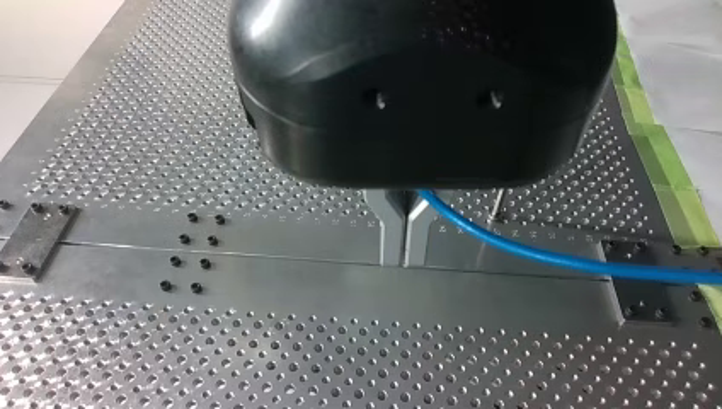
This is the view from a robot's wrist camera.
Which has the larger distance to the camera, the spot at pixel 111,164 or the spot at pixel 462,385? The spot at pixel 111,164
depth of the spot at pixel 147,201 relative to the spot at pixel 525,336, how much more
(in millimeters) 100 mm
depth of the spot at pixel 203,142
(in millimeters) 658 mm
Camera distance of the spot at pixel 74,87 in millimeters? 725 mm
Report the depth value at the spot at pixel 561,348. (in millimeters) 481 mm
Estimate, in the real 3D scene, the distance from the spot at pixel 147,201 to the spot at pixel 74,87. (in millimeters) 266 mm
